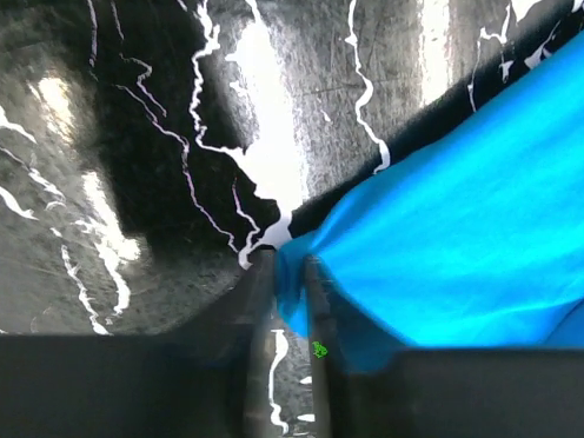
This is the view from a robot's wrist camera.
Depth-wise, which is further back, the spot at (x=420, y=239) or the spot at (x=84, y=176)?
Farther: the spot at (x=420, y=239)

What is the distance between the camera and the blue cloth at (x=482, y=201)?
About 156 mm.

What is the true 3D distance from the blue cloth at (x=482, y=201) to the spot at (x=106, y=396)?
Roughly 148 mm.

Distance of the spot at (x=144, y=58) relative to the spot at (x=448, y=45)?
Looks like 86 mm.

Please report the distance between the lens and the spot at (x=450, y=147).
The depth is 141 mm.

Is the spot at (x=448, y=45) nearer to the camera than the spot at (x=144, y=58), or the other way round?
Looks like the spot at (x=144, y=58).

